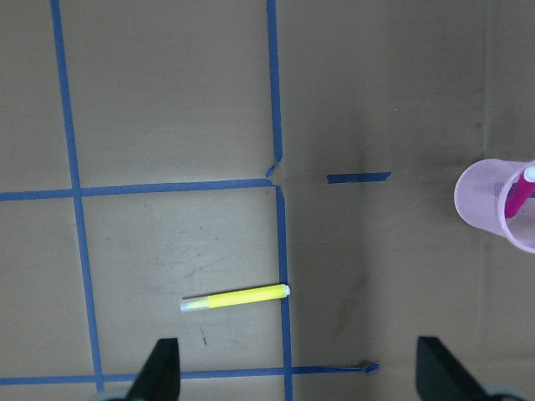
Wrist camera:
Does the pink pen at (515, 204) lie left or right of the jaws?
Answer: Right!
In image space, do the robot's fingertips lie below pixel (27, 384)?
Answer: No.
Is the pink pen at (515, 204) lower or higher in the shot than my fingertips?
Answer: The pink pen at (515, 204) is higher in the shot.
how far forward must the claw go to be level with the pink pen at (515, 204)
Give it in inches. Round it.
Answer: That'd be 9 in.
